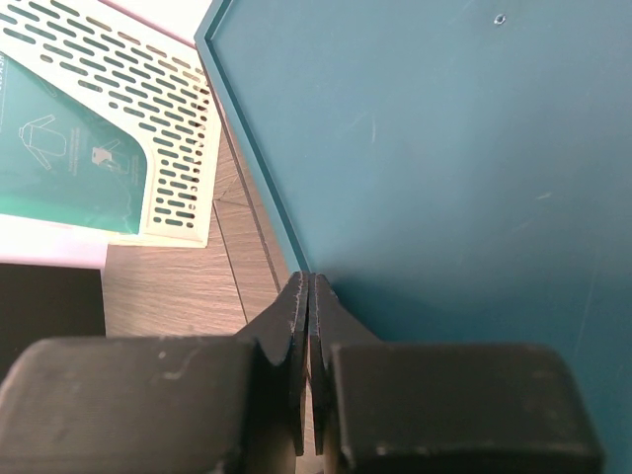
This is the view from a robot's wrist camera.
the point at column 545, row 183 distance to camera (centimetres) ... 10
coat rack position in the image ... not in the image
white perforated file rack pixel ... column 129, row 118
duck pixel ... duck not found
